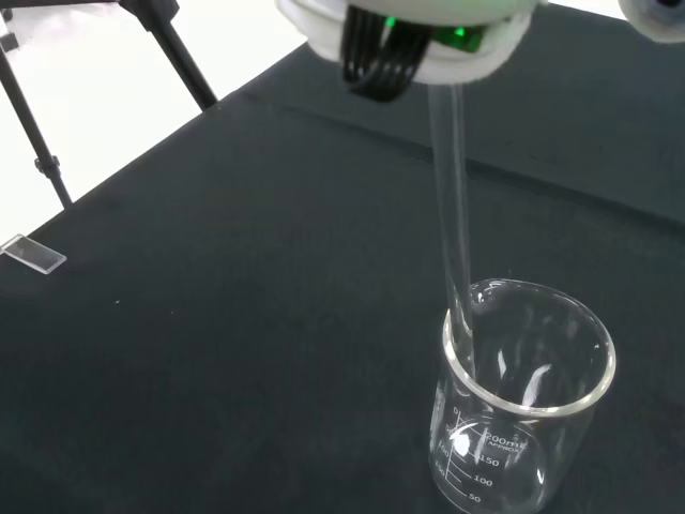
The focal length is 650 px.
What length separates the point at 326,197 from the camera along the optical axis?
1.580ft

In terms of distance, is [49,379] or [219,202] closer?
[49,379]

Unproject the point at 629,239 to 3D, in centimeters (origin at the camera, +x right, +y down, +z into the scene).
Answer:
(19.4, -1.3, 45.1)

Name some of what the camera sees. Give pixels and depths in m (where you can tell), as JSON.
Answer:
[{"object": "beaker", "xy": [522, 406]}, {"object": "rod", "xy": [455, 236], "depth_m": 0.443}]

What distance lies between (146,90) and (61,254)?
5.810 feet

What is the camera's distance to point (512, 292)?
29.0 cm

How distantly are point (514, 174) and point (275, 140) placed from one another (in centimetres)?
19.2

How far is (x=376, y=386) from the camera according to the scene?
0.360 metres

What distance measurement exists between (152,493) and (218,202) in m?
0.223

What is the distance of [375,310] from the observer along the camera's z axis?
1.316ft

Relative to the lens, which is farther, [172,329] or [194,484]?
[172,329]

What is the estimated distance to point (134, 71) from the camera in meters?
2.165

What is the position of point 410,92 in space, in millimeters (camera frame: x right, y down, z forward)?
(59, -150, 595)

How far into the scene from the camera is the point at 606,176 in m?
0.503

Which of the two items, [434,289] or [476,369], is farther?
[434,289]

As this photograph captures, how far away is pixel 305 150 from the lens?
52.6cm

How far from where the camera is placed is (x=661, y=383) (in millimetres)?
363

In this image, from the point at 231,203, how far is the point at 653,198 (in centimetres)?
30.8
